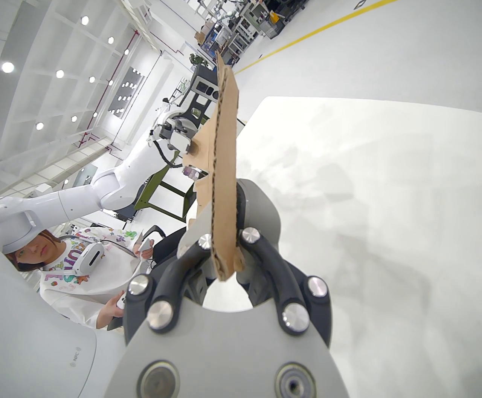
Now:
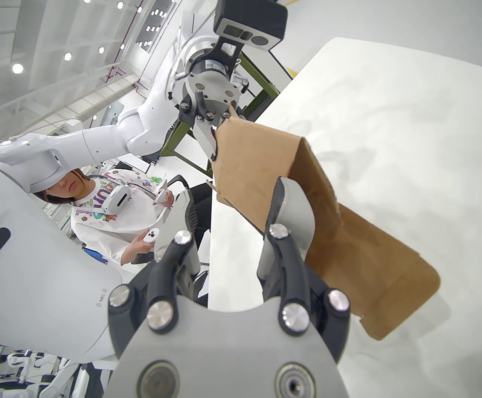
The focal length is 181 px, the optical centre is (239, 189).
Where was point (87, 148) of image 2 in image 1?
[62, 207]
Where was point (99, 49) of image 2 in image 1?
[71, 118]
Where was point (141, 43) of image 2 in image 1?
[113, 110]
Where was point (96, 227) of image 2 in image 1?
[66, 292]
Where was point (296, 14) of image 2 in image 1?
[246, 81]
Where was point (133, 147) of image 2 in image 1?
[107, 203]
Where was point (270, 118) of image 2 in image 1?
hidden
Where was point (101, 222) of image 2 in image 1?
[72, 285]
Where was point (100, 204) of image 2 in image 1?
[71, 265]
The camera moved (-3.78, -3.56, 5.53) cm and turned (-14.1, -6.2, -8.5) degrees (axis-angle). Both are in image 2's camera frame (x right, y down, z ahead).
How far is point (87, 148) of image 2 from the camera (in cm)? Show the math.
In image 1: (62, 207)
Lens distortion: too large to triangulate
Depth by eye ≈ 43.2 cm
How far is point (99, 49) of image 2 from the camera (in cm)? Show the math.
In image 1: (71, 118)
Lens distortion: too large to triangulate
Depth by eye ≈ 435.5 cm
